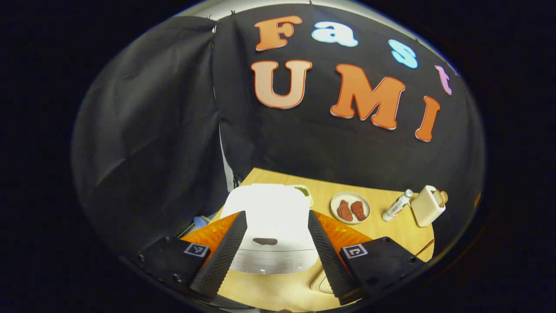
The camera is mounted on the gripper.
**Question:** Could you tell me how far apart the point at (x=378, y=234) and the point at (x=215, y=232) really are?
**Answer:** 63.0 cm

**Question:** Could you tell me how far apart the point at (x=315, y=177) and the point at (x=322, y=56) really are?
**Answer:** 77.1 cm

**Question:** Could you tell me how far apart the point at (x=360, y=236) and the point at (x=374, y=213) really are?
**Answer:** 61.9 cm

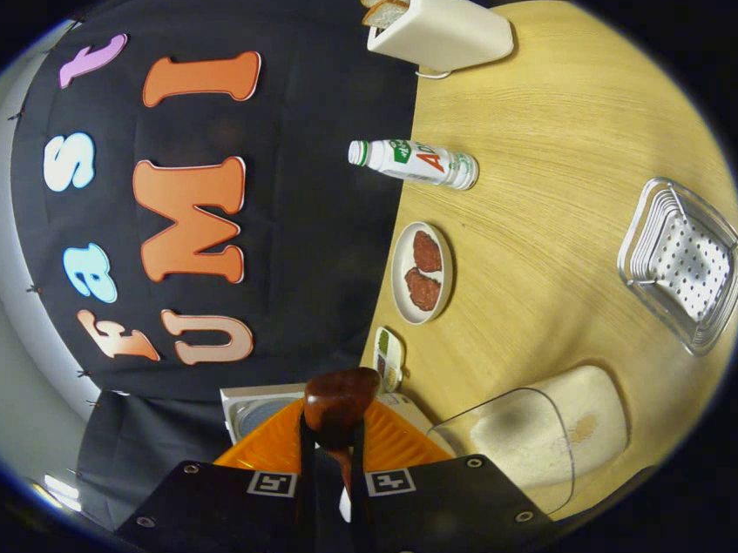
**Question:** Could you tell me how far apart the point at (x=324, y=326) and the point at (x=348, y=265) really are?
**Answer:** 27.4 cm

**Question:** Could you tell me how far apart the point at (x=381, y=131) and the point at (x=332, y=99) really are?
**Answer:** 14.3 cm

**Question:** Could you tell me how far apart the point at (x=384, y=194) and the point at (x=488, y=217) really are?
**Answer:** 36.6 cm

